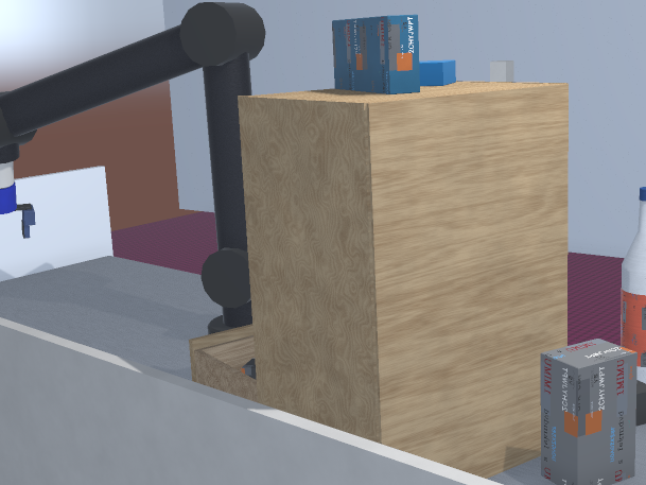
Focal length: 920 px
Question: how far away is the spot at (601, 397) from the camera in this shot
Reply in plain English.
Answer: About 107 centimeters.

Question: Which of the spot at (33, 280) and the spot at (201, 342) is at the front, depth-wise? Reply in plain English.
Answer: It looks like the spot at (201, 342) is nearer.

Question: is the camera less than 54 centimeters away from the block at (437, 72)
Yes or no?
Answer: No

Question: The spot at (451, 208) nearer to the lens than the spot at (215, 348)? Yes or no?
Answer: Yes

Question: Camera-to-box at (588, 415) range? Reply in plain English.
Answer: I'd estimate 106 centimeters.

Question: So how far away from us is the spot at (354, 159) in this picture? Reply in plain English.
Answer: It's about 98 centimeters away.

